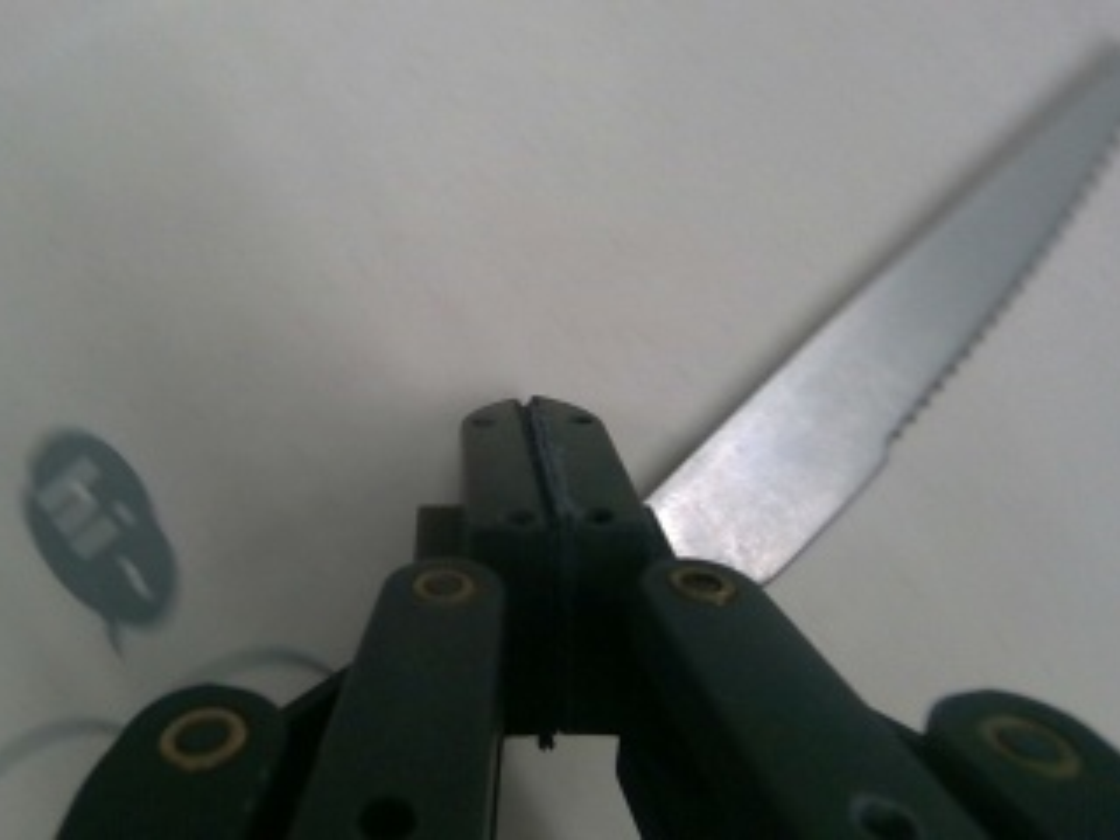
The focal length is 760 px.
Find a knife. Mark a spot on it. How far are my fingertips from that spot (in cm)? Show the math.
Where the fingertips would meet: at (513, 463), depth: about 11.2 cm
Knife: at (792, 456), depth: about 11.0 cm
Forward = object depth - fingertip depth = 11.0 - 11.2 = -0.2 cm
Right of the fingertips: about 4.0 cm
Down from the fingertips: about -0.1 cm
Total distance = sqrt(forward^2 + right^2 + down^2) = sqrt((-0.2)^2 + 4.0^2 + (-0.1)^2) = 4.0 cm
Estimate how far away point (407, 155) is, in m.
0.11
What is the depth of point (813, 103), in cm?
11.2
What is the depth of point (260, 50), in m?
0.11
